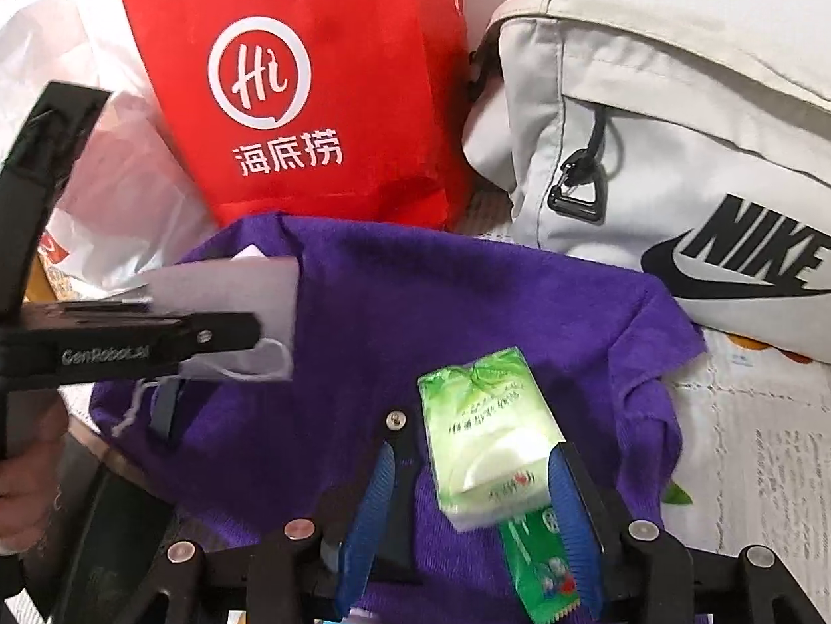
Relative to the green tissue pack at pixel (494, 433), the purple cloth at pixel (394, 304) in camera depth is farther.
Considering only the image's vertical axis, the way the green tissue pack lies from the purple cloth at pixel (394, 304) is down.
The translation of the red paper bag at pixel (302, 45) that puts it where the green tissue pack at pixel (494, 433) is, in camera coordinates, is 111 millimeters to the right, 214 millimeters down and 25 millimeters back.
